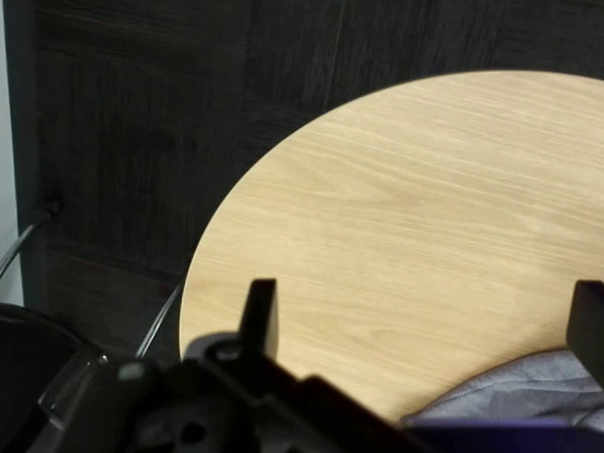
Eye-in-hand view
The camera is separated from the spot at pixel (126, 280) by 6.4 ft.
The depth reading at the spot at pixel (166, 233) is 6.0 ft.
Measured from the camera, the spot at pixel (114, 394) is 0.3 ft away.
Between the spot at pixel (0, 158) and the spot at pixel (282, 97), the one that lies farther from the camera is the spot at pixel (0, 158).
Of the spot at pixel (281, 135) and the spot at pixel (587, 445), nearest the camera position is the spot at pixel (587, 445).
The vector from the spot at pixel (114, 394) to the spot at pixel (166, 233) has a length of 5.8 ft.
